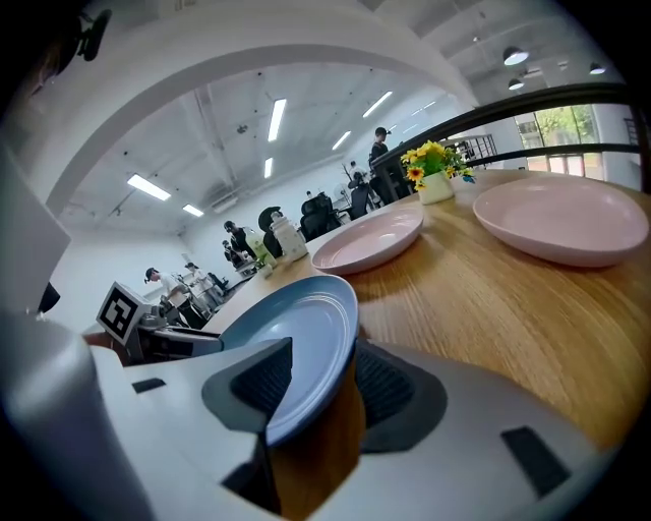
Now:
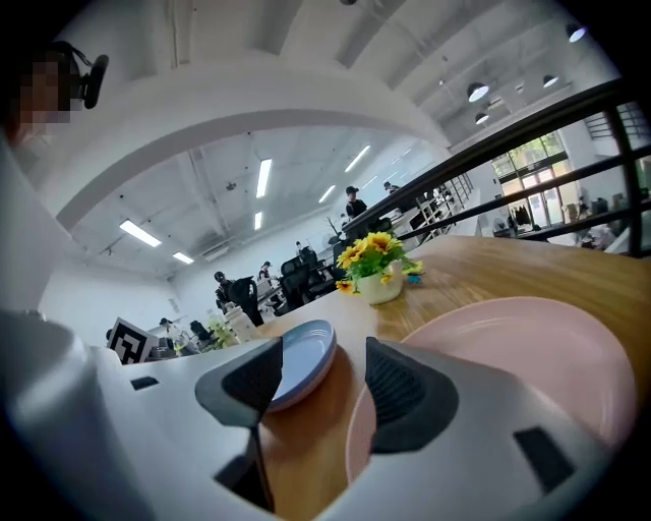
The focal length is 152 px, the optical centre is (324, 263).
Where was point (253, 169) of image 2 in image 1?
[264, 111]
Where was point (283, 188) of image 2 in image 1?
[294, 133]
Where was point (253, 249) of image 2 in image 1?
[263, 199]
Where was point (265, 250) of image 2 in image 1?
[275, 200]
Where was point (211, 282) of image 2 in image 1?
[220, 233]
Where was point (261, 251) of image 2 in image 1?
[271, 201]
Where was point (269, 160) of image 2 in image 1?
[282, 100]
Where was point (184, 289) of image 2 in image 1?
[196, 243]
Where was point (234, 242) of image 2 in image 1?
[243, 192]
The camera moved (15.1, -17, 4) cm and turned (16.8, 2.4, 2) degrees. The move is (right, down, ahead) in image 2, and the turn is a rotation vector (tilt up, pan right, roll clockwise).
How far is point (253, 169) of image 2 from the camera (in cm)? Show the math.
Match in image 1: (264, 111)
Lens distortion: too large to triangulate
Depth by eye ≈ 317.0 cm
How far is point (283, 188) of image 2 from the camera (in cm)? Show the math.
Match in image 1: (294, 133)
Lens distortion: too large to triangulate
Depth by eye ≈ 462.3 cm
